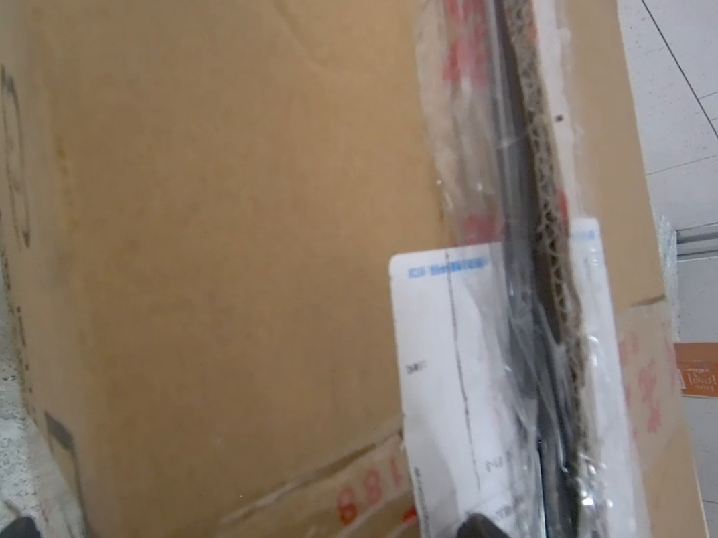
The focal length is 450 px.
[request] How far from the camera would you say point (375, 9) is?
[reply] ~9.7 centimeters
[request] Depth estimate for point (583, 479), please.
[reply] ~12.0 centimeters
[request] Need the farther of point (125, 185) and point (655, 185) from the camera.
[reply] point (655, 185)
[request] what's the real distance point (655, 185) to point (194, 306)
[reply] ~73.5 centimeters
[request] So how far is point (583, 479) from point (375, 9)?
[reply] ~10.9 centimeters
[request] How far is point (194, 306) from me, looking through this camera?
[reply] ~6.1 centimeters
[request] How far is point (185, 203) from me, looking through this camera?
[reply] ~6.2 centimeters
